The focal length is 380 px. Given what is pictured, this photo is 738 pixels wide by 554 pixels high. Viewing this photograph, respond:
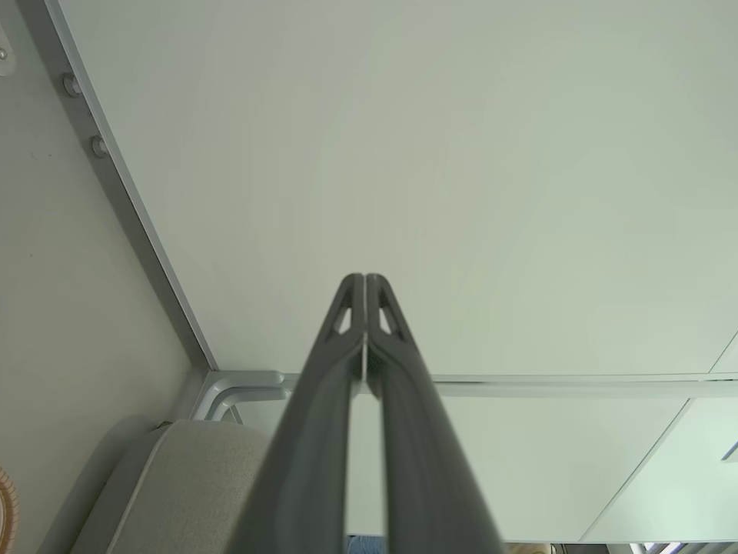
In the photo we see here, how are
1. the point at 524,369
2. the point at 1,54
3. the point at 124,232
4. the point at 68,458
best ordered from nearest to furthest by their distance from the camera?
the point at 1,54
the point at 68,458
the point at 124,232
the point at 524,369

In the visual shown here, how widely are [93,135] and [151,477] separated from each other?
0.578 m

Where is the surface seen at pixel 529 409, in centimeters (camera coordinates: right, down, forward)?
(36.1, 29.9, 86.1)

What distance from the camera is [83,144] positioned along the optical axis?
0.579m

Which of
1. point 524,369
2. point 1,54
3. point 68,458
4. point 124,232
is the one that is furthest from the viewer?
point 524,369

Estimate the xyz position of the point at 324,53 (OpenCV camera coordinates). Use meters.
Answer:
(-0.057, -0.290, 0.470)

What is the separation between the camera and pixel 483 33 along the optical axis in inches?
17.51

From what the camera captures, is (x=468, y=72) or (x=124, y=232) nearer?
(x=468, y=72)

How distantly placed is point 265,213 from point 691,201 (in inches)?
25.69

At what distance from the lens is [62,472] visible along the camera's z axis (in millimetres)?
536

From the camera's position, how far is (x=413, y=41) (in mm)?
456

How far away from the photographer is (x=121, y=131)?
538mm

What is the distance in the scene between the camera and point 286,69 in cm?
48.3

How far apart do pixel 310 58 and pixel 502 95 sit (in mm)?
255

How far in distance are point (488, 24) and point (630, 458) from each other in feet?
3.467

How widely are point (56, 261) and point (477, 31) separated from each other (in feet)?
2.193

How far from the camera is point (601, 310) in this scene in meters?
0.694

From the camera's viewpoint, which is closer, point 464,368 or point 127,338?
point 127,338

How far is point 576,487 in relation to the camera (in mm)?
1055

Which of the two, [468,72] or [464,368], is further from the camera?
[464,368]

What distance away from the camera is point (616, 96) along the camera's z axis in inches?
18.74

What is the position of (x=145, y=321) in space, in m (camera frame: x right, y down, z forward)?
(-0.453, 0.090, 0.739)

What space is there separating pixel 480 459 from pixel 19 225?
1.080m
